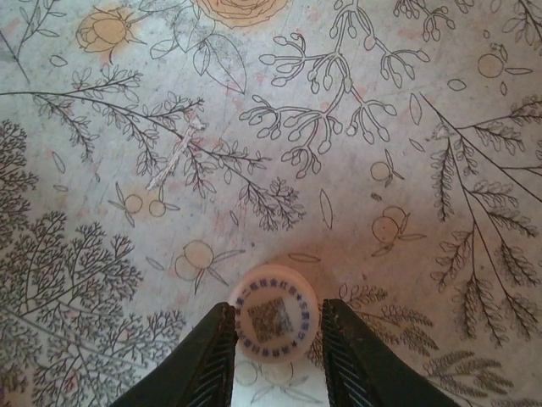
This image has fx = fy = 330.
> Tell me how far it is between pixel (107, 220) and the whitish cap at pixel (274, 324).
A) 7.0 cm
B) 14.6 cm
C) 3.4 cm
A)
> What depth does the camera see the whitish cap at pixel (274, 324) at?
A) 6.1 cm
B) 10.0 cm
B)
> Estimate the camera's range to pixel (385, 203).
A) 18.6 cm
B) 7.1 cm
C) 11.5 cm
C)
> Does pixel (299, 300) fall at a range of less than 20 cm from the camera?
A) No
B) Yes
B)
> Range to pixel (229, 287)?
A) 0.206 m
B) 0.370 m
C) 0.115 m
C)
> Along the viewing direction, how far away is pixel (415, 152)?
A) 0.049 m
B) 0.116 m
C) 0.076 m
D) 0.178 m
B)
